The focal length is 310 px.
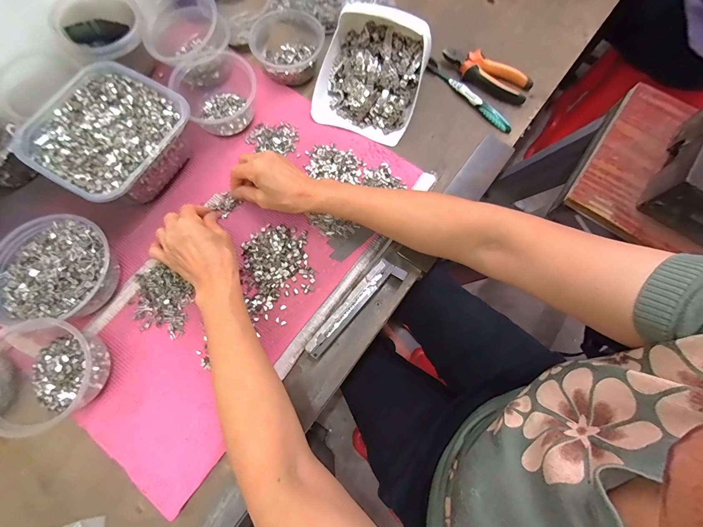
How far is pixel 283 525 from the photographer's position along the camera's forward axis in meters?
0.244

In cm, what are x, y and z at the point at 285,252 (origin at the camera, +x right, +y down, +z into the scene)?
(-8.8, -1.5, 41.6)

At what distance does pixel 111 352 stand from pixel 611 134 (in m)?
0.831

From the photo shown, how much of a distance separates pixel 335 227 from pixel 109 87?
367 mm

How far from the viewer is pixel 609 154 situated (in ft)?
1.730

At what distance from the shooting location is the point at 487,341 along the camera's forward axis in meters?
0.526

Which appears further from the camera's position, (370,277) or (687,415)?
(370,277)

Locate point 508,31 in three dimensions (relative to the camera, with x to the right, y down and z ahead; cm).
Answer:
(28.4, -42.1, 56.5)

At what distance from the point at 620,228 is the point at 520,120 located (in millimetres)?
234

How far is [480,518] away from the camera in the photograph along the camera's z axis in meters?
0.245

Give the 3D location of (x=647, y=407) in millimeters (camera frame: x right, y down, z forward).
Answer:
(211, 103, 222)

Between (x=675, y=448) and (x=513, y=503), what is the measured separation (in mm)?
217

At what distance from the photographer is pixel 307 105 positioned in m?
0.492

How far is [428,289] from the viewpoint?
21.65 inches

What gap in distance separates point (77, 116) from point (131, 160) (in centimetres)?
12.1

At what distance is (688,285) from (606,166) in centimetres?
38.9

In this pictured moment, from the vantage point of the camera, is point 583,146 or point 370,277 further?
point 583,146

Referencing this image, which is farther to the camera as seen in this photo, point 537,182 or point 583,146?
point 537,182

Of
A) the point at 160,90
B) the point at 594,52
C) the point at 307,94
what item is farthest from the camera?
the point at 594,52

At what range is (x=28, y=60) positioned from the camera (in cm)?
43.6

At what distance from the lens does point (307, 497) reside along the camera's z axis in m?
0.255

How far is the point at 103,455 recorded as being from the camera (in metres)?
0.354

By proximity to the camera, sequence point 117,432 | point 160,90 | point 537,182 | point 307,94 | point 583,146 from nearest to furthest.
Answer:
point 117,432, point 160,90, point 307,94, point 583,146, point 537,182
